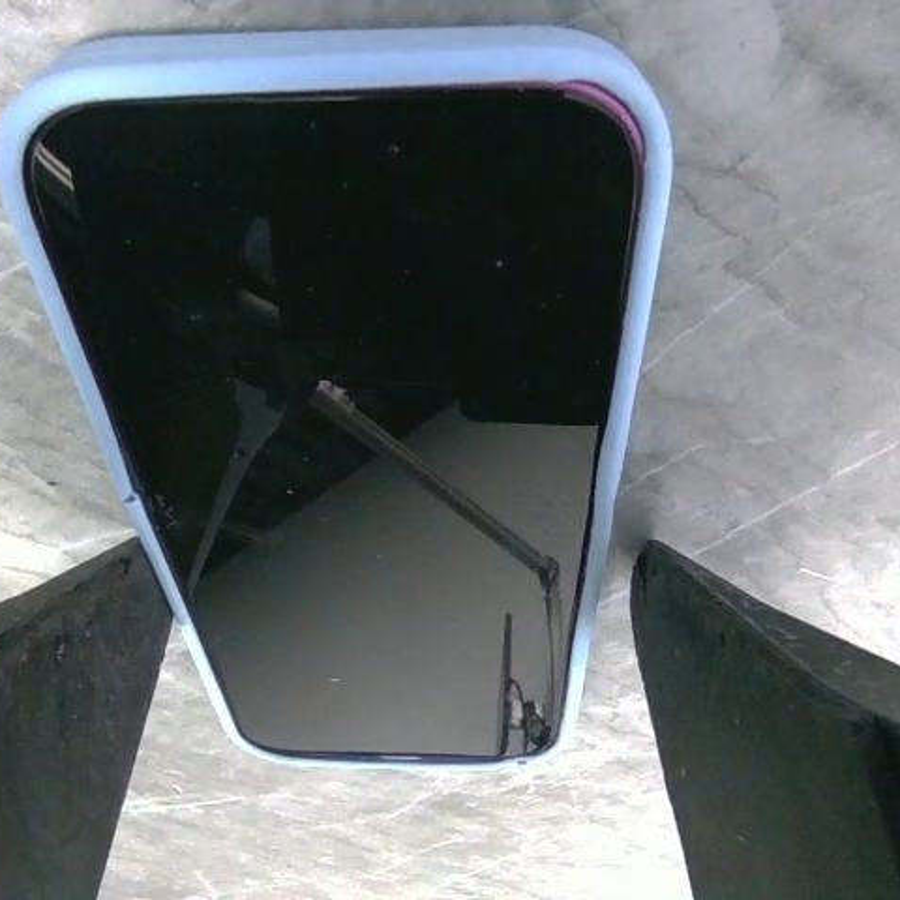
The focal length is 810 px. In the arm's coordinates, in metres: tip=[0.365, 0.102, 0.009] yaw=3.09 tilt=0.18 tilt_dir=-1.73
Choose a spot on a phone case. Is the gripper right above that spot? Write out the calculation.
Phone case: at (336, 57)
Where the gripper would land: (401, 549)
Gap right in the picture ~ -0.006 m
Gap up in the picture ~ 0.088 m
Picture right, in the arm's axes = (cos(yaw), sin(yaw)) = (cos(3.09), sin(3.09)) = (-0.999, 0.052)
Picture up, in the arm's axes = (-sin(yaw), cos(yaw)) = (-0.052, -0.999)
Move = gap right * picture right + gap up * picture up = -0.006 * (-0.999, 0.052) + 0.088 * (-0.052, -0.999) = (0.001, -0.088) m
Target = tip + move = (0.365, 0.102) + (0.001, -0.088) = (0.366, 0.014) m
Length of the move = sqrt(0.001**2 + (-0.088)**2) = 0.088 m
Lined up (within 0.02 m)? 0.088 >= 0.02, so no
